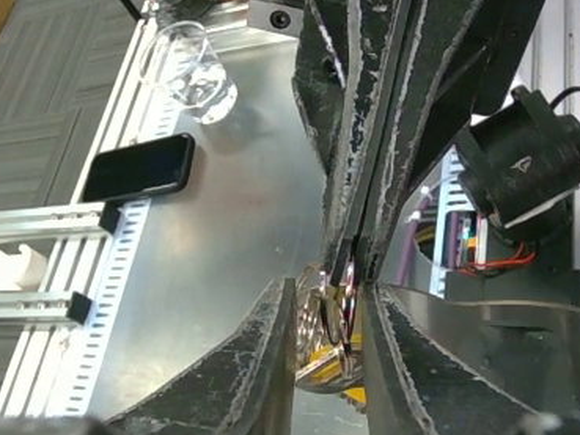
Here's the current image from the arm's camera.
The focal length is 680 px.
Query: Say the depth of the spot at (179, 189). [inches] Roughly is fine. Format: JSON
Result: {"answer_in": 30}
Query: If I'm looking through this camera, how far away is the spot at (396, 168)? [inches] Roughly is fine. Format: JSON
Result: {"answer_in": 5}
Query: How much farther from the camera is the spot at (187, 187) than the spot at (326, 154)? [inches] Roughly is fine. Format: JSON
Result: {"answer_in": 24}
Query: From the spot at (187, 187), how far is the spot at (326, 154)? [inches] Roughly is fine. Format: JSON
Result: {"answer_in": 24}
Query: Can you estimate how far the spot at (396, 168) is from the spot at (348, 278)? [inches] Roughly is fine. Format: JSON
Result: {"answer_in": 1}
